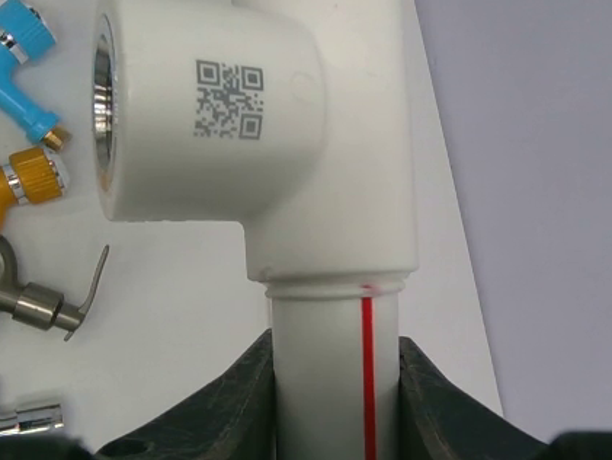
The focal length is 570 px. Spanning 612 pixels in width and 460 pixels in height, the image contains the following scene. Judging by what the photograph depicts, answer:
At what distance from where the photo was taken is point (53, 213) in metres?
0.44

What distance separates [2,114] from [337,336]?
0.41 m

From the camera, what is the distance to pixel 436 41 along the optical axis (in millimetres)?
660

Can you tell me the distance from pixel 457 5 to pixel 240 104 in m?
0.60

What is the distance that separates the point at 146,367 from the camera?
0.47 m

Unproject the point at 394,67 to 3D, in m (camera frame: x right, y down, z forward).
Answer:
(0.016, -0.030, 0.106)

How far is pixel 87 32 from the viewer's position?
0.47 m

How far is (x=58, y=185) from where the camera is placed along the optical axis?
42.1 centimetres

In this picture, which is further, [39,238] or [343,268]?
[39,238]

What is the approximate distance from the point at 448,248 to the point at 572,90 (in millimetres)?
218

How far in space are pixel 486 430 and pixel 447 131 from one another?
0.63 m

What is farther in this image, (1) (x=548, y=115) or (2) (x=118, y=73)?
(1) (x=548, y=115)

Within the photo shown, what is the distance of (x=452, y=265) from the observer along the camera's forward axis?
2.179ft

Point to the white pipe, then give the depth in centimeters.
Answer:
[324,408], 10.6 centimeters

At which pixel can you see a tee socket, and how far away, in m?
[194, 102], 0.086 m

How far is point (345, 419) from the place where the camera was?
0.11m

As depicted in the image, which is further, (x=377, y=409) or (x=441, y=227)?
(x=441, y=227)

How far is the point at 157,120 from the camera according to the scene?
0.09 m

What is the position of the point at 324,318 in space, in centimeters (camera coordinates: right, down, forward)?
(0.4, 1.7, 10.6)
